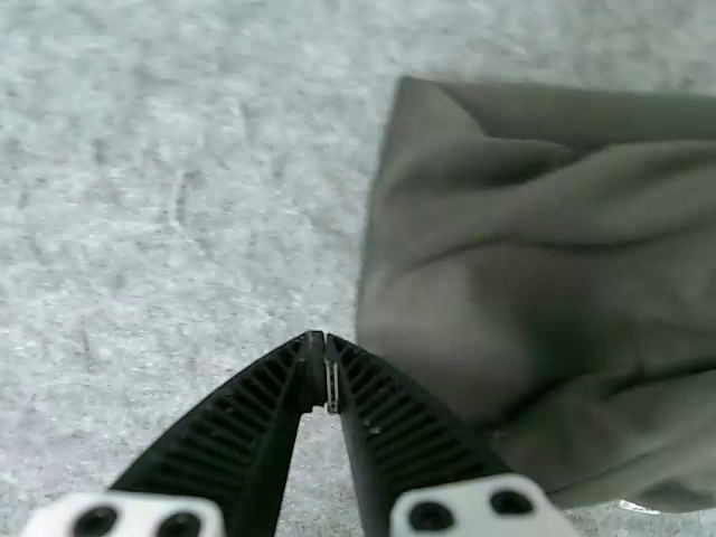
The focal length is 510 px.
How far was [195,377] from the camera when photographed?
0.625ft

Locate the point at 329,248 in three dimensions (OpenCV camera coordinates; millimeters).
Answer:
(-5, -5, 178)

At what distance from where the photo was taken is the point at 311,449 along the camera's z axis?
0.670ft

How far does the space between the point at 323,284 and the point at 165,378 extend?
6.9 cm

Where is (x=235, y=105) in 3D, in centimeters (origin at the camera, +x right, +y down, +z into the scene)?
(-3.4, -4.9, 16.1)

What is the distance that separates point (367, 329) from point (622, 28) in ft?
0.410

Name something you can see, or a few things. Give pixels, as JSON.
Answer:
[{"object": "olive shirt", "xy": [537, 279]}]

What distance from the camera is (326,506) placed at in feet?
0.703

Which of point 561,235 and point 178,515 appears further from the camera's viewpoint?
point 561,235

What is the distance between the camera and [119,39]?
6.01 inches

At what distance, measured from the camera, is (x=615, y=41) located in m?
0.159

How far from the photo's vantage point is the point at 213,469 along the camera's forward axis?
0.276 feet

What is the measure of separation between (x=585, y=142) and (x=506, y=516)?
0.130m

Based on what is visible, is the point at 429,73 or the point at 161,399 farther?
the point at 161,399

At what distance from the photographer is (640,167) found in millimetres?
157

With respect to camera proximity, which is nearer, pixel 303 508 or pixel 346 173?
pixel 346 173

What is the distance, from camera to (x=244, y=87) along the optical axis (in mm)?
159

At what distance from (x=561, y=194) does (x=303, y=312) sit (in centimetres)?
9.5
